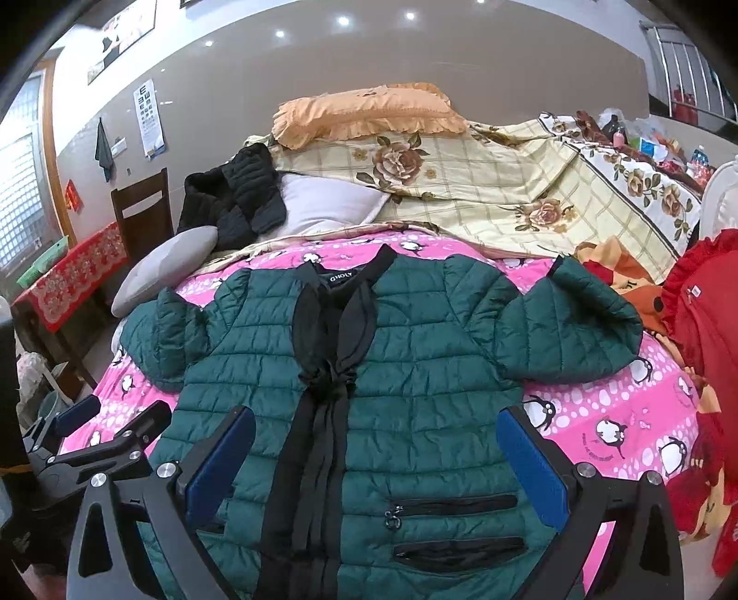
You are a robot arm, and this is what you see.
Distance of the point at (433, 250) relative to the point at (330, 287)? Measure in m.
0.211 metres
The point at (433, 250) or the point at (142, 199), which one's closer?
the point at (433, 250)
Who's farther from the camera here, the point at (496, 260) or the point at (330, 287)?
the point at (496, 260)
